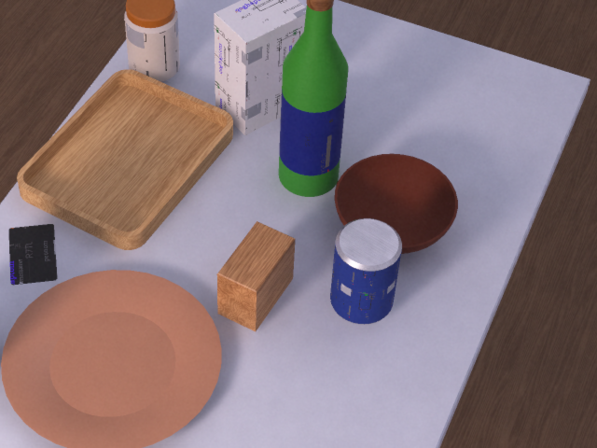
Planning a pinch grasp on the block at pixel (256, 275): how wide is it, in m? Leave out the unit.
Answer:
0.12
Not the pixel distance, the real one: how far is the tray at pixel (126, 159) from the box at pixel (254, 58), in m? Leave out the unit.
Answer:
0.21
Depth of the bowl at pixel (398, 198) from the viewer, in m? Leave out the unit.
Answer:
1.64
